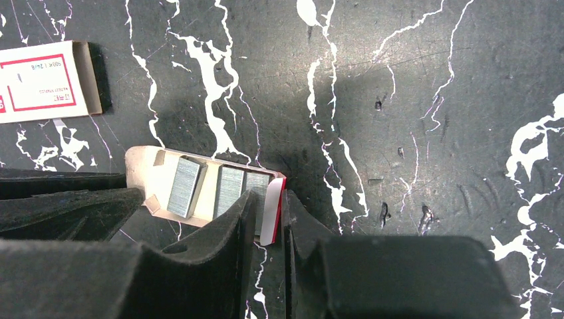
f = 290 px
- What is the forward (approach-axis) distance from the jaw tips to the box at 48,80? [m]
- 0.052 metres.
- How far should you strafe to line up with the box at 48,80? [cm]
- Left: 11.8 centimetres.
